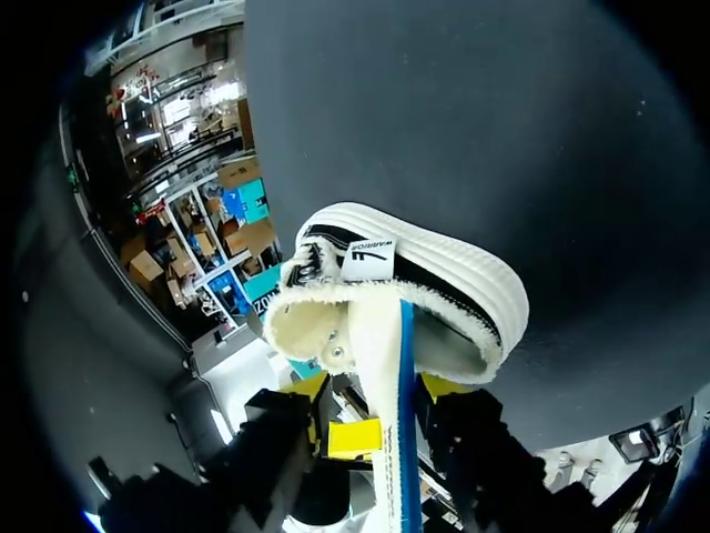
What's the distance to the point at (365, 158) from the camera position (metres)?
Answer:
0.174
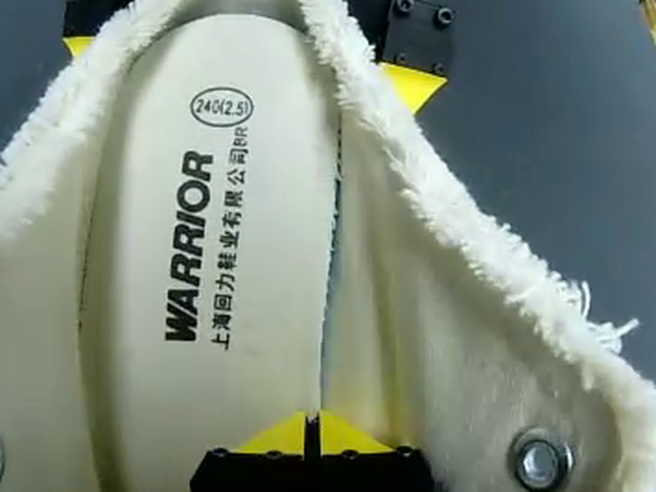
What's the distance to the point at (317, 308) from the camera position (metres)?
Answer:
0.096
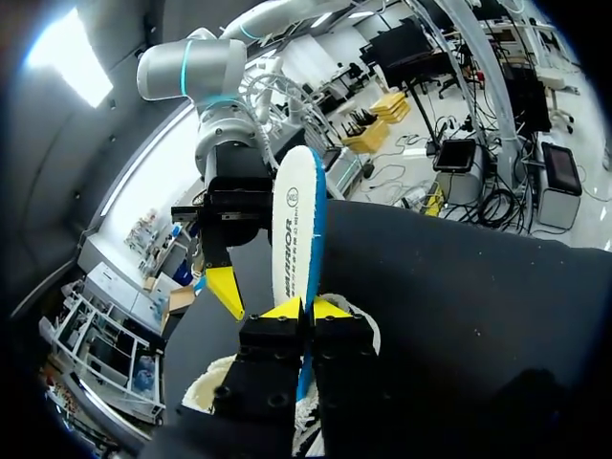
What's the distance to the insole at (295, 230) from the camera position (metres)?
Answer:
0.121
